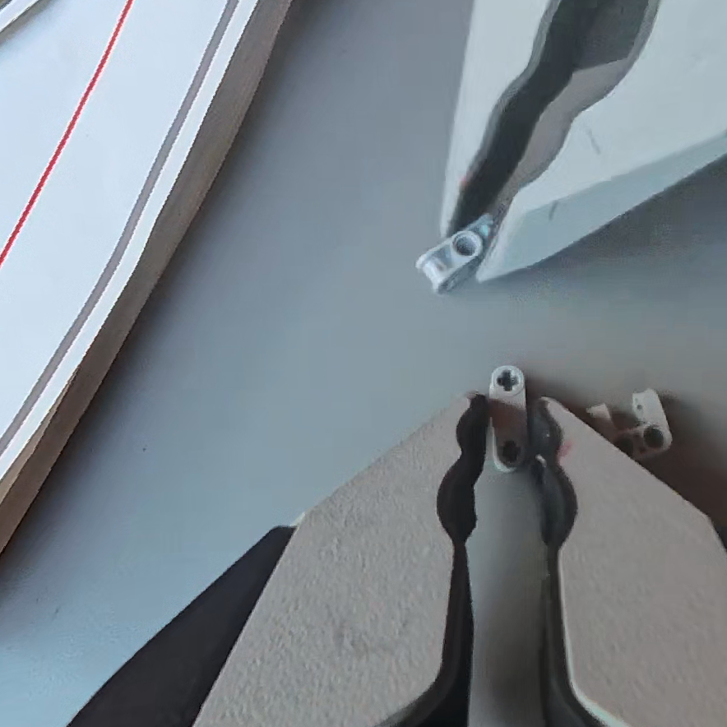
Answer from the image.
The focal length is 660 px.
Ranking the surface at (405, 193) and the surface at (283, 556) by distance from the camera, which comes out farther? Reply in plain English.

The surface at (405, 193) is farther.

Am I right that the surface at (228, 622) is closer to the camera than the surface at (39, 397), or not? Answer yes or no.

Yes

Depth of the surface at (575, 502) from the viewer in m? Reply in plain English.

Estimated at 0.093 m.

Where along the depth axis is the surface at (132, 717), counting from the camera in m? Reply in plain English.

That's 0.071 m.

